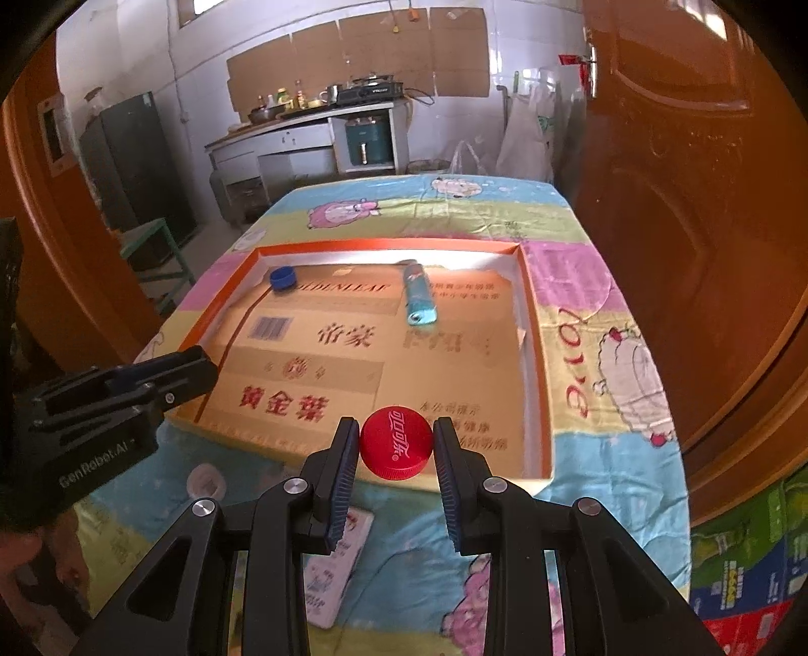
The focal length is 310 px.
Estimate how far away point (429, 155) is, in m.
1.739
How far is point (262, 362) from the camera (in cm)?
24.8
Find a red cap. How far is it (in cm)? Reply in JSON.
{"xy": [394, 438], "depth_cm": 11.9}
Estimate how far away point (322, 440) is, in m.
0.202
